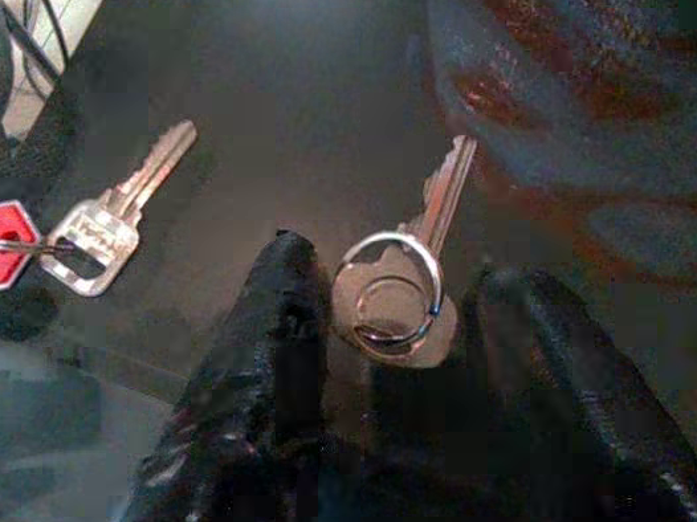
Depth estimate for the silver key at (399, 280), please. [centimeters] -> Roughly 10.9 centimeters from the viewpoint.
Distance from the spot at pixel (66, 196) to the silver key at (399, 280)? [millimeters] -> It comes to 89 millimeters.
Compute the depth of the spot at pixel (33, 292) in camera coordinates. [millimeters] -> Depth: 129 millimeters.
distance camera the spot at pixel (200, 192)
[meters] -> Roughly 0.134 meters.
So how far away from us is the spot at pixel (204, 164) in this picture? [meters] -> Around 0.136 meters.
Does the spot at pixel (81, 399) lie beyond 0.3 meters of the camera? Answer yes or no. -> No.
